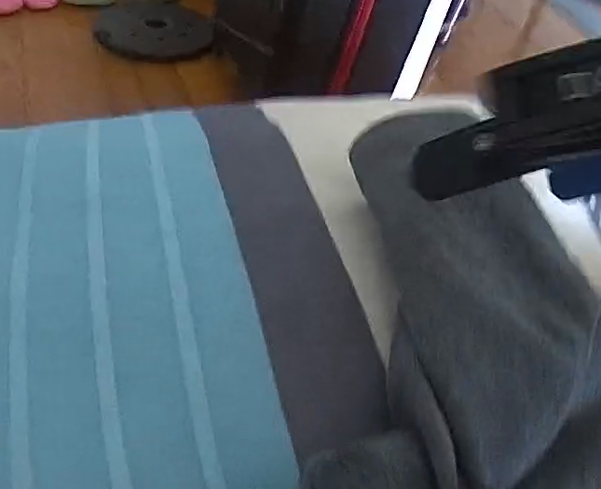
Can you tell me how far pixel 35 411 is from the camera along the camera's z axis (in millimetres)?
163

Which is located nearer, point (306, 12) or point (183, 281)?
point (183, 281)

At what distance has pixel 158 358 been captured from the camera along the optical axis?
0.18 metres

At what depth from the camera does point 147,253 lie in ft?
0.69

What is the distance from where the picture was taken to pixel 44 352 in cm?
17.7

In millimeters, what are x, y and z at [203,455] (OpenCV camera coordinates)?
(-24, 50, 163)

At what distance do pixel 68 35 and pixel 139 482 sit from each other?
1185mm

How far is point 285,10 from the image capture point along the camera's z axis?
0.90 metres

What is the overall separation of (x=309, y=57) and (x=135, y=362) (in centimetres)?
80.7

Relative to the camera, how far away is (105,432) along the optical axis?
0.16 m

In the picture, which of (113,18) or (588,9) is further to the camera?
(588,9)

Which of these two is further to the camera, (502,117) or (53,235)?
(53,235)

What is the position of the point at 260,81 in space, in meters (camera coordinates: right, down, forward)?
(-0.061, -0.237, 0.995)

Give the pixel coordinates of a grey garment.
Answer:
(461, 356)

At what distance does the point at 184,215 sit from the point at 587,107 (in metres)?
0.14

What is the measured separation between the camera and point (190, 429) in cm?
16.8

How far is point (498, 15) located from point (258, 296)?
186.3 cm

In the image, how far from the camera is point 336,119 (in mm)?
301
